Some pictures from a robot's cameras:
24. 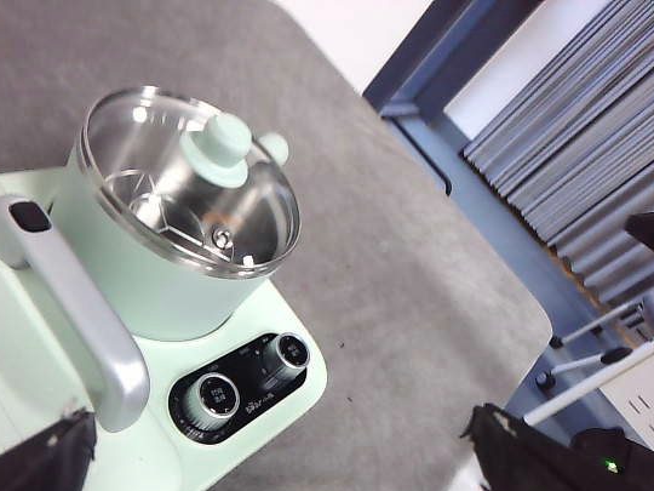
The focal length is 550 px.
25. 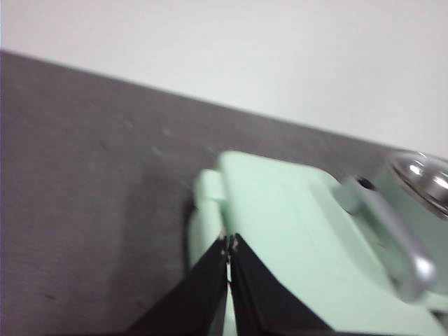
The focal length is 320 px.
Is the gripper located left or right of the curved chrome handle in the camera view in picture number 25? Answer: Left.
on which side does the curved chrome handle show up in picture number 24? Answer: Left.
